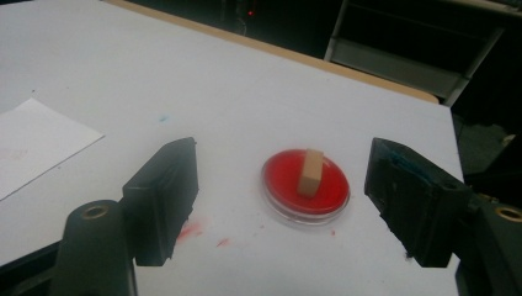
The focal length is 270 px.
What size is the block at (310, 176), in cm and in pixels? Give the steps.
True size ≈ 4.0 cm
Edge pixels: (306, 195), (316, 150)
Apparent size = √((316 - 306)² + (195 - 150)²) = 46 px
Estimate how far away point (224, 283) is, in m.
0.176
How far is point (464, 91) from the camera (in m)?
1.527
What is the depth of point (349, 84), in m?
0.440
